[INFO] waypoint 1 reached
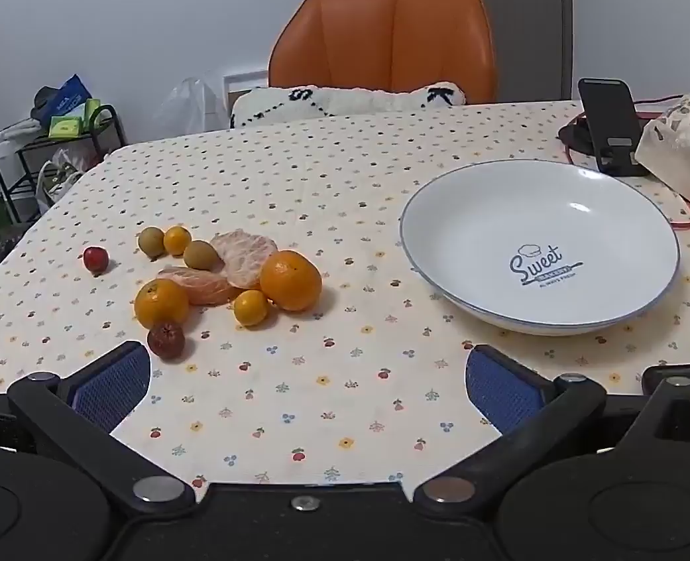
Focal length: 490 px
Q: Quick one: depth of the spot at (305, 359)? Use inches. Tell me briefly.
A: Looks like 12.2 in.
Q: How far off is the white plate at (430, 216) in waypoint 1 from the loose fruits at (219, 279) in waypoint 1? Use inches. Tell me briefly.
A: Roughly 6.6 in.
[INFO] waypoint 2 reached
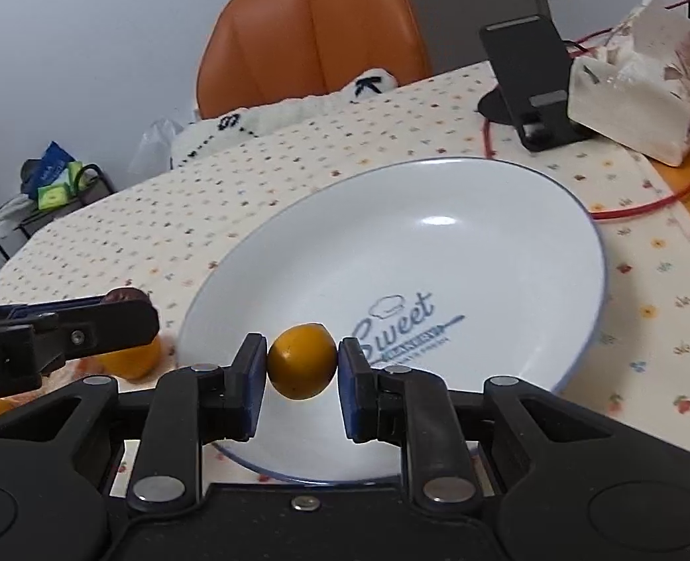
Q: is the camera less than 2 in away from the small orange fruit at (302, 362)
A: No.
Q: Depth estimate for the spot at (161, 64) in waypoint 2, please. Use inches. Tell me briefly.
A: Depth: 63.6 in.
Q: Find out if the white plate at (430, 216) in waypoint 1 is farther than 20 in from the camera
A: No.
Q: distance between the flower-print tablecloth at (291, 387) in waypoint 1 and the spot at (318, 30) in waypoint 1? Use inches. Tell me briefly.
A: 33.1 in or so.
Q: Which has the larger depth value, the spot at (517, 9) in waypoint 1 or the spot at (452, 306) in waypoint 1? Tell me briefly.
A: The spot at (517, 9) in waypoint 1 is deeper.
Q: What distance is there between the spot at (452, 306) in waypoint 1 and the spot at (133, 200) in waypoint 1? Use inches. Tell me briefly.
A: 15.0 in or so.
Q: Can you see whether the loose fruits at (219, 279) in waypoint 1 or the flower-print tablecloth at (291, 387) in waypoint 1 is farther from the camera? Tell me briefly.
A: The loose fruits are deeper.
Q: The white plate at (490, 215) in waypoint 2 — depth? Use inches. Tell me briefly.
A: Around 10.1 in.
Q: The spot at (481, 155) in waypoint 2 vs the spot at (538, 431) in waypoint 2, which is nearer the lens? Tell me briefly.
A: That would be the spot at (538, 431) in waypoint 2.
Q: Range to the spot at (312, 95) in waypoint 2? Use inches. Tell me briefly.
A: 33.1 in.
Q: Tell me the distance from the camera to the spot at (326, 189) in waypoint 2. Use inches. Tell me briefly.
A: I'd estimate 12.0 in.
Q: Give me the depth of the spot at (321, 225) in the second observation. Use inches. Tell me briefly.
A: I'd say 11.8 in.
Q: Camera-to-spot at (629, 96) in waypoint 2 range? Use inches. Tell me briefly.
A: I'd estimate 10.0 in.
